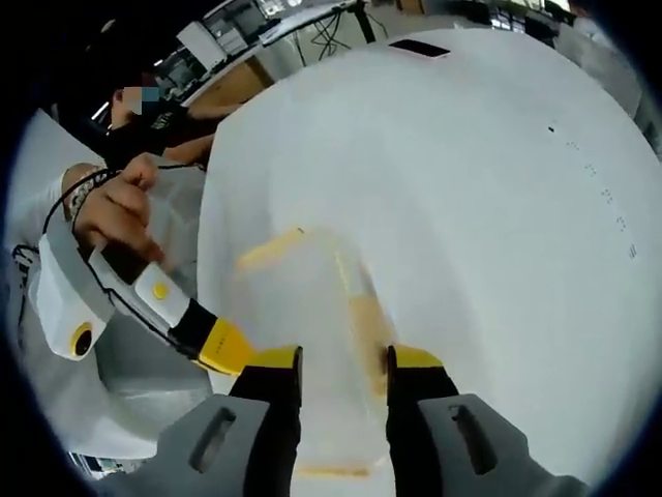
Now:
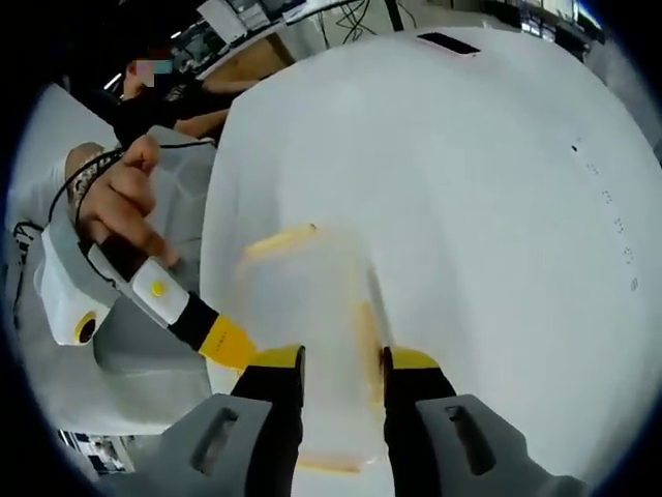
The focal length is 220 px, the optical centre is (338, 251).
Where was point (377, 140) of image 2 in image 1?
[357, 145]
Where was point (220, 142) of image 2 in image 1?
[209, 164]
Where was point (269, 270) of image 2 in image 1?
[265, 278]
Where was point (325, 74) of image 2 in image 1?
[304, 90]
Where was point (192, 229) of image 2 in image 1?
[188, 249]
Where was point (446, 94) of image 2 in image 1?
[419, 95]
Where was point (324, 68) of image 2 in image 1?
[303, 85]
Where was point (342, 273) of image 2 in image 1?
[336, 272]
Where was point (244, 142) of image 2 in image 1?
[233, 161]
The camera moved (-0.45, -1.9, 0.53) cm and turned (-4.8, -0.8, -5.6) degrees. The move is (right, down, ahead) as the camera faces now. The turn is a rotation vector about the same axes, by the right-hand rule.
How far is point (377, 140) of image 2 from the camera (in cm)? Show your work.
Match in image 1: (357, 145)
Lens distortion: too large to triangulate
Estimated depth ≈ 24.2 cm
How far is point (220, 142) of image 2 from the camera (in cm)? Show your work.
Match in image 1: (209, 164)
Lens distortion: too large to triangulate
Estimated depth ≈ 38.5 cm
